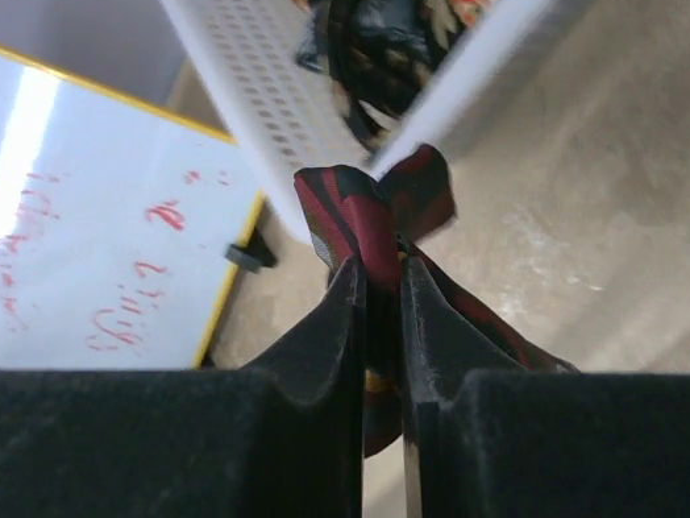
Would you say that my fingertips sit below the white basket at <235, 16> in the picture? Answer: Yes.
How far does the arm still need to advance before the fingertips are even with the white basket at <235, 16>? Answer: 25.3 cm.
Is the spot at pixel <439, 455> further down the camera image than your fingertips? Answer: Yes.
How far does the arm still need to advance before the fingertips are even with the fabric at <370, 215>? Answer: 0.6 cm.
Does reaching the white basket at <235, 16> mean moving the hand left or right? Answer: Left.
